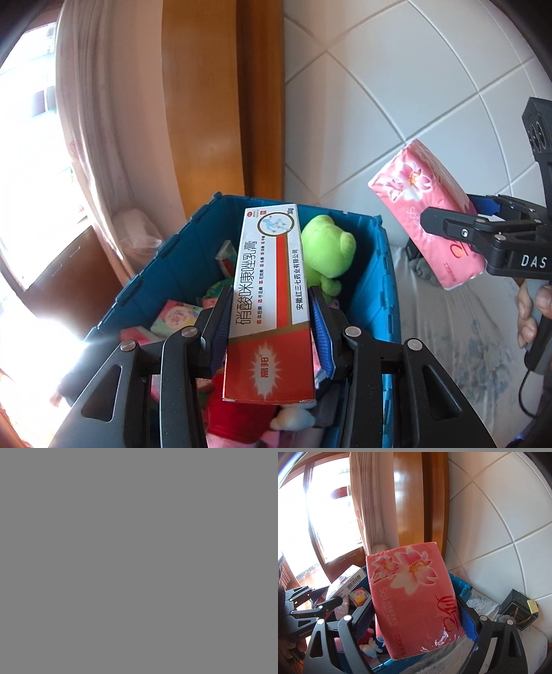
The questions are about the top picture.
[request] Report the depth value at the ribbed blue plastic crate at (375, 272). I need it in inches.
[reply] 13.4 inches
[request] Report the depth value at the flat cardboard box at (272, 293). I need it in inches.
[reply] 4.3 inches
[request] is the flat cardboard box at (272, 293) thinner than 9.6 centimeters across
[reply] Yes
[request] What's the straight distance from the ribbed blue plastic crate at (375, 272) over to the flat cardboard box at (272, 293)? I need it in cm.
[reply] 29.4 centimeters
